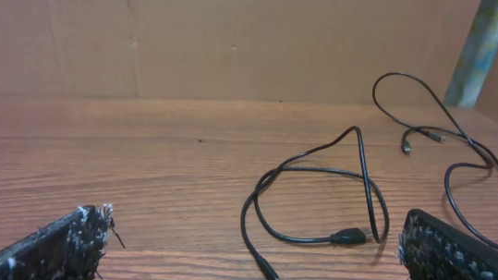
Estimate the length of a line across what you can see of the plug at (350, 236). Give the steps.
Physical span ≈ 3.8 cm
Edges: (331, 236), (367, 236)
Span in pixels = 367 - 331 = 36 px
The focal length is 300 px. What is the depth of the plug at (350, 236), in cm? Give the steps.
Depth = focal length × physical span / span in pixels = 300 × 3.8 / 36 = 31.7 cm
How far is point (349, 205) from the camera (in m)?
0.36
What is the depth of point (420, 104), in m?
0.66
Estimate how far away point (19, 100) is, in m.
0.58
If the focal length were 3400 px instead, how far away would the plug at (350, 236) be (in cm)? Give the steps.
Depth = focal length × physical span / span in pixels = 3400 × 3.8 / 36 = 358.9 cm
